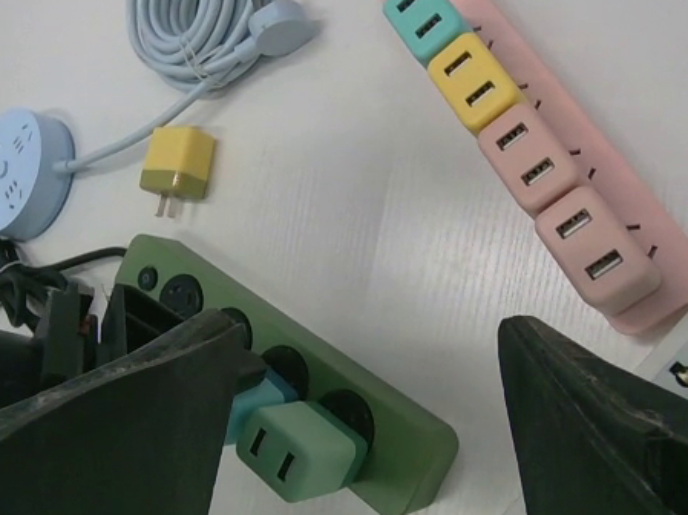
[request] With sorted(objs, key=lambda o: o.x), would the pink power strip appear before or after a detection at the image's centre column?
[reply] after
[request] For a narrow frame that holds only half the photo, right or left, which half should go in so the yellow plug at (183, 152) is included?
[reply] left
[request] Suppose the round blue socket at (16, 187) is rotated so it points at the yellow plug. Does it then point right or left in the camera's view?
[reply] right
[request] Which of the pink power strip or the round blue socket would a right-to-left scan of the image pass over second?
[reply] the round blue socket
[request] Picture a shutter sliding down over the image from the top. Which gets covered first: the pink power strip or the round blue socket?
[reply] the round blue socket
